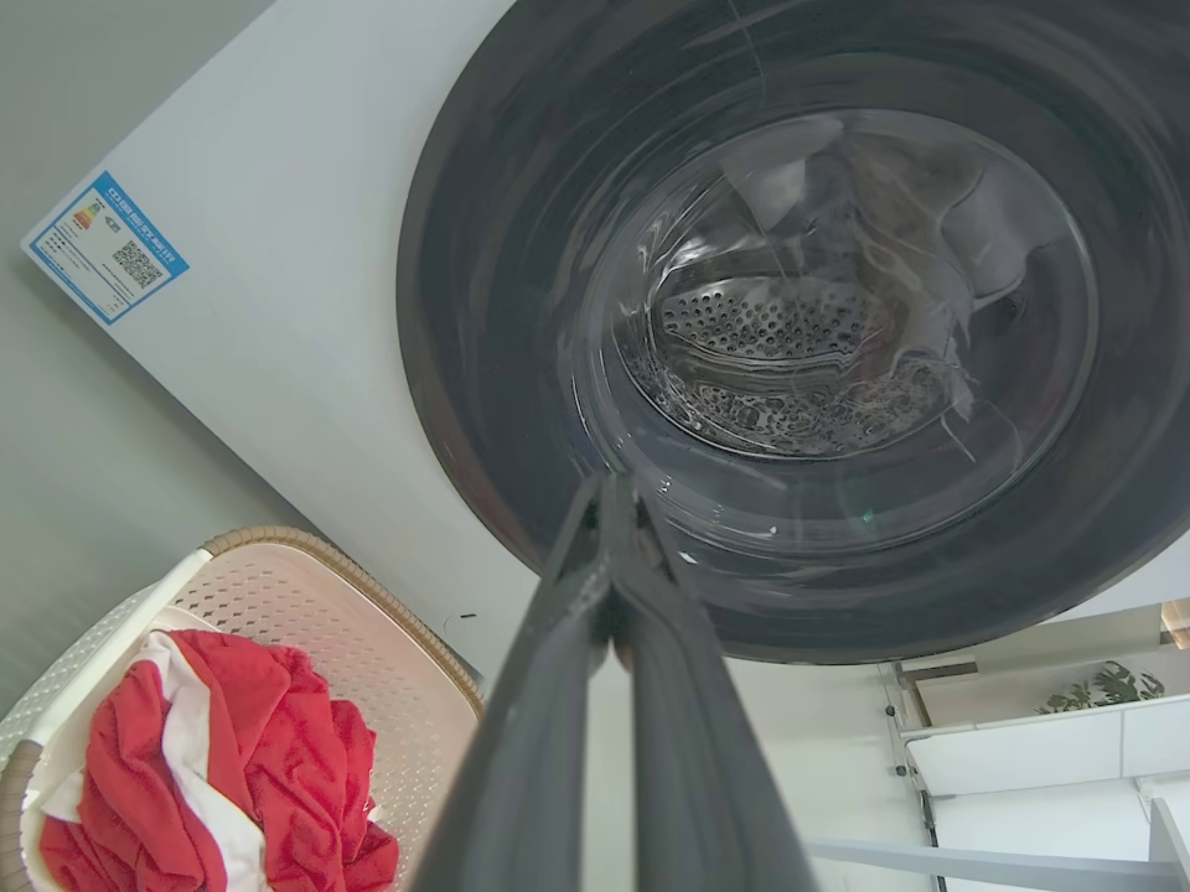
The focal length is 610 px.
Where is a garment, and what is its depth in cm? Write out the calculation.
Pixel: (212, 803)
Edge pixels: (86, 761), (372, 761)
Size in the image = 372 - 86 = 286 px
Physical size ~ 18.3 cm
Distance = focal length * physical size / size in the image = 610 * 18.3 / 286 = 39.0 cm
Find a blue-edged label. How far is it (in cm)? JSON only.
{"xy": [102, 249], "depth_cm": 41.0}
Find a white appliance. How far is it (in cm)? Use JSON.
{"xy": [255, 177], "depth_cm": 35.5}
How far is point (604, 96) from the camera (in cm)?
27.8
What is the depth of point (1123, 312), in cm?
29.6
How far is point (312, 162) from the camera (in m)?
0.342
